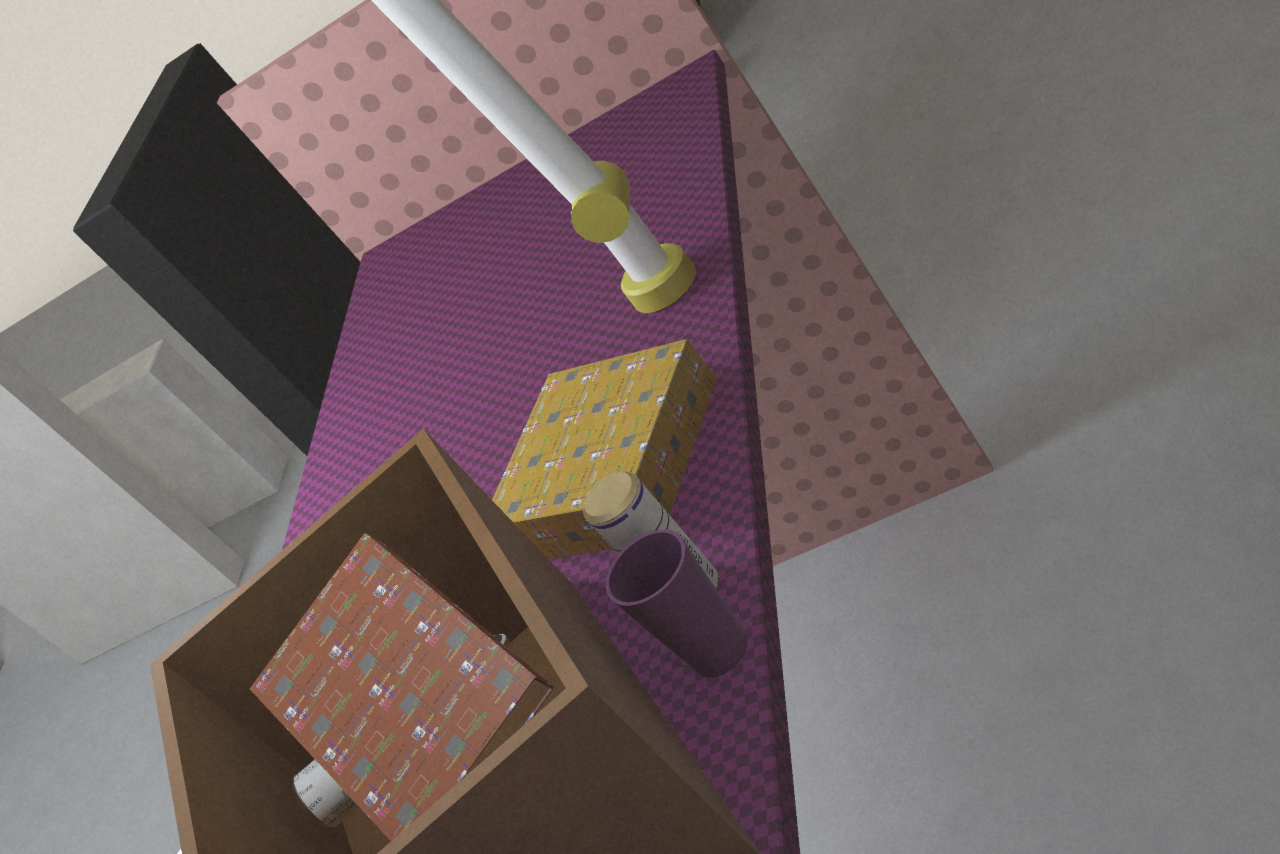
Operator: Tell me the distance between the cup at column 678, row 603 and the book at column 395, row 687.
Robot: About 21.7 cm apart.
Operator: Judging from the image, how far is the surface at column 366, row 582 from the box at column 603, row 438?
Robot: Somewhere around 34.3 cm.
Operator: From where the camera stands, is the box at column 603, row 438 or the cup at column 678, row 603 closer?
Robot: The cup is the nearer one.
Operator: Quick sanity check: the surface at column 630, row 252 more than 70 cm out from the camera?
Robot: yes
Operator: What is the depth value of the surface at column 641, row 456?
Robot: Roughly 129.3 cm from the viewpoint.
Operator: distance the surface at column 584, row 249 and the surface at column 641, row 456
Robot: Best guess: 53.5 cm.
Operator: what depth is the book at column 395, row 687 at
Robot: Close to 101.2 cm.
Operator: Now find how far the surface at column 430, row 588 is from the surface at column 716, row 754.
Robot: Best guess: 25.0 cm.
